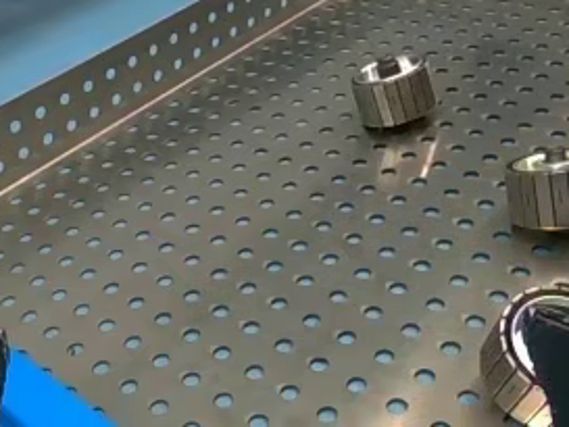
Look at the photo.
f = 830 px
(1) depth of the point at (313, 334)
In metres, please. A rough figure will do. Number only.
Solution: 0.30
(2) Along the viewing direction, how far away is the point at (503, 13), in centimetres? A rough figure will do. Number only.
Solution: 51
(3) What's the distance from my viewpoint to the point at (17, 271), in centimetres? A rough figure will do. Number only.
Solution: 35
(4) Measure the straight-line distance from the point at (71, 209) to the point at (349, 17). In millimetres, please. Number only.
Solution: 240
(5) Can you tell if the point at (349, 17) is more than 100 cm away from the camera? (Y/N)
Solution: N
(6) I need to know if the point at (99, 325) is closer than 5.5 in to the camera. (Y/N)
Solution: N
